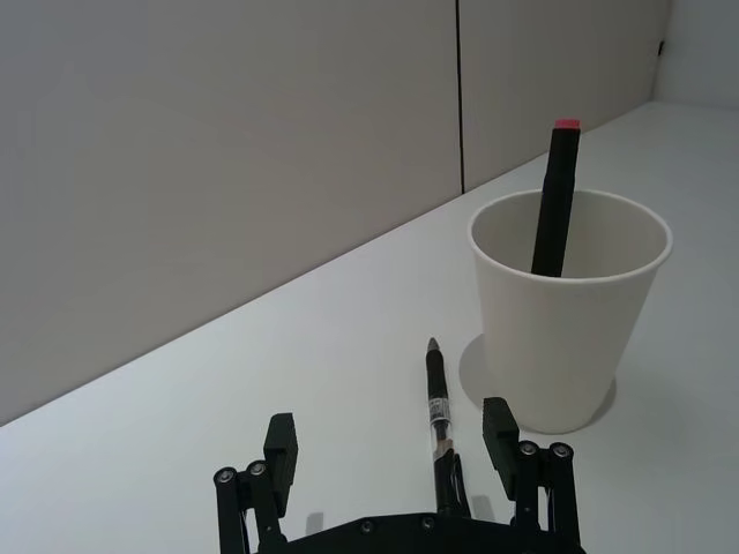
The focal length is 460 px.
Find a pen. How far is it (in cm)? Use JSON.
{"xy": [447, 464], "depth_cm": 23.4}
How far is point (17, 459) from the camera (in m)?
0.274
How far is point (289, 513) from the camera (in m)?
0.229
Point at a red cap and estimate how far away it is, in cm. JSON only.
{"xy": [562, 124], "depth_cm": 22.6}
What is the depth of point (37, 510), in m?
0.245
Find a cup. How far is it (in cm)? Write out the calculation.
Position in the image: (558, 331)
Opposite edges: (476, 267), (629, 336)
Span in pixels = sqrt((629 - 476)**2 + (336 - 267)**2) = 168 px
True span ~ 7.9 cm
Distance = focal length * true span / span in pixels = 460 * 7.9 / 168 = 21.6 cm
